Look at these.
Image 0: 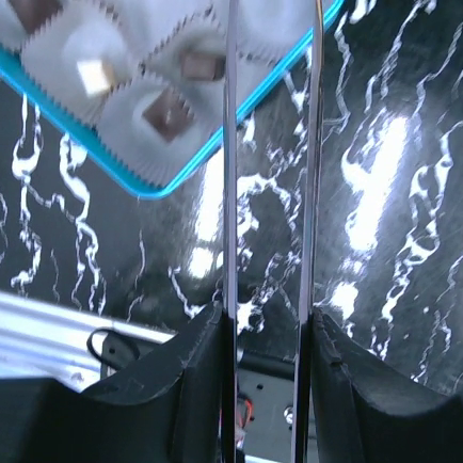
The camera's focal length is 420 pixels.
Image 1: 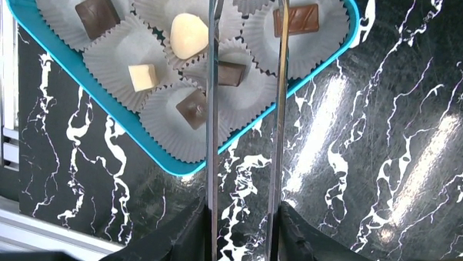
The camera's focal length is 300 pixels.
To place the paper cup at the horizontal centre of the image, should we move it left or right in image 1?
right

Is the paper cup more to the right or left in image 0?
left

